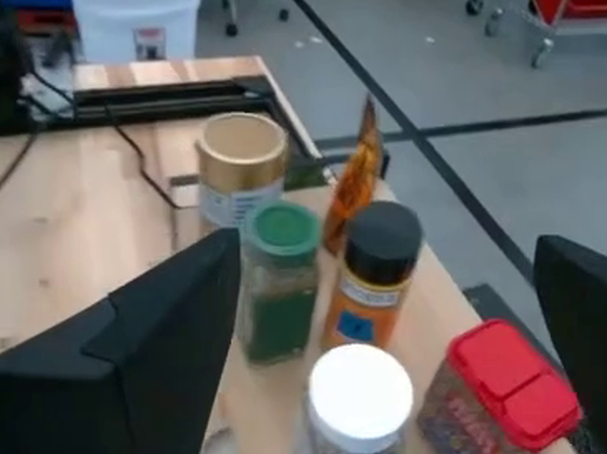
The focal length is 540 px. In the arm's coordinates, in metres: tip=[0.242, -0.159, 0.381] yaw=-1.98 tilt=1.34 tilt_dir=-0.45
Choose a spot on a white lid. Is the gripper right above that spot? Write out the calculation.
White lid: at (361, 399)
Going straight down, the gripper lands: below the image
Error right in the image ≈ 0.020 m
Error up in the image ≈ 0.052 m
Image right, in the arm's axes = (cos(yaw), sin(yaw)) = (cos(-1.98), sin(-1.98)) = (-0.398, -0.917)
Image up, in the arm's axes = (-sin(yaw), cos(yaw)) = (0.917, -0.398)
Move = error right × image right + error up × image up = 0.020 × (-0.398, -0.917) + 0.052 × (0.917, -0.398) = (0.040, -0.039) m
Target = tip + move = (0.242, -0.159) + (0.040, -0.039) = (0.282, -0.198) m
Distance to move = √(0.040² + (-0.039)²) = 0.056 m
Lined up (within 0.02 m)? 0.056 ≥ 0.02, so no
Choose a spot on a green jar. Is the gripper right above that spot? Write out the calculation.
Green jar: at (280, 228)
Going straight down, the gripper lands: below the image
Error right in the image ≈ -0.025 m
Error up in the image ≈ 0.150 m
Image right, in the arm's axes = (cos(yaw), sin(yaw)) = (cos(-1.98), sin(-1.98)) = (-0.398, -0.917)
Image up, in the arm's axes = (-sin(yaw), cos(yaw)) = (0.917, -0.398)
Move = error right × image right + error up × image up = -0.025 × (-0.398, -0.917) + 0.150 × (0.917, -0.398) = (0.148, -0.037) m
Target = tip + move = (0.242, -0.159) + (0.148, -0.037) = (0.390, -0.196) m
Distance to move = √(0.148² + (-0.037)²) = 0.153 m
Lined up (within 0.02 m)? 0.153 ≥ 0.02, so no
